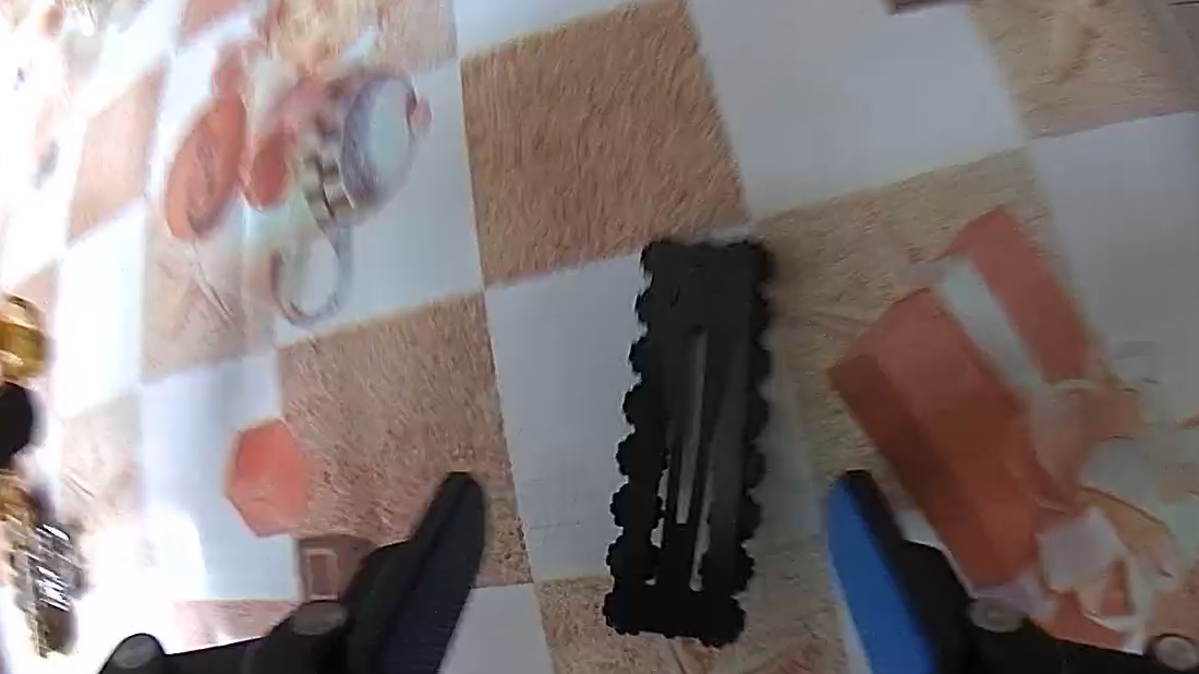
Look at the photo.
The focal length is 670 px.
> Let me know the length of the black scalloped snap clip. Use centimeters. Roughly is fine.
8
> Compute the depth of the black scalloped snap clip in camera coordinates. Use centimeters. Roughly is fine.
12
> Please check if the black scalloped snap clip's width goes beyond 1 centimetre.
yes
